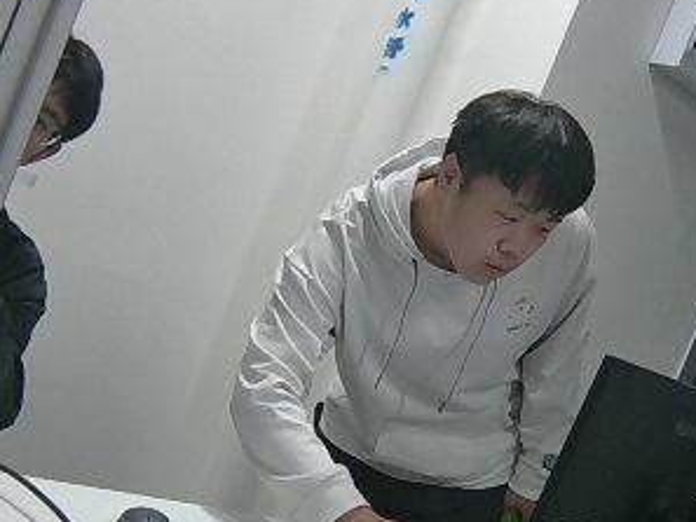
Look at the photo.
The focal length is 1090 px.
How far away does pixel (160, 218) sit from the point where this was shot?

approx. 2.9 metres

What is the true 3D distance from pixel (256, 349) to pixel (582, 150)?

approx. 0.6 metres

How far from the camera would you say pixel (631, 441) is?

approx. 1.1 metres

